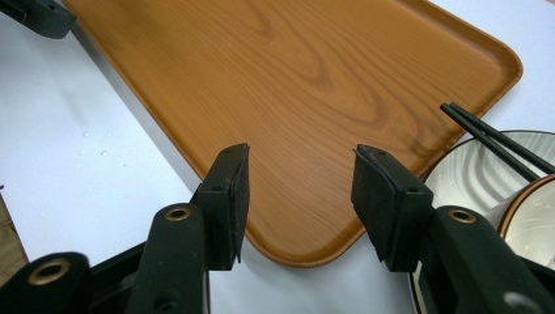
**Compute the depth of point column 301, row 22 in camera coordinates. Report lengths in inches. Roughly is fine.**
Its depth is about 10 in.

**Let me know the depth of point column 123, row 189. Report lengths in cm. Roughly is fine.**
The depth is 17 cm.

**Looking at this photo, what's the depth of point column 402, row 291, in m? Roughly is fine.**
The camera is 0.15 m from point column 402, row 291.

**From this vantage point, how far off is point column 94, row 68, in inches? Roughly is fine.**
It's 9 in away.

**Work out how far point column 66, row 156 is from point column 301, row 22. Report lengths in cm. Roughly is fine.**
Looks like 21 cm.

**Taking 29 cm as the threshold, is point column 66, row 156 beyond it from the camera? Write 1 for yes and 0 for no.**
0

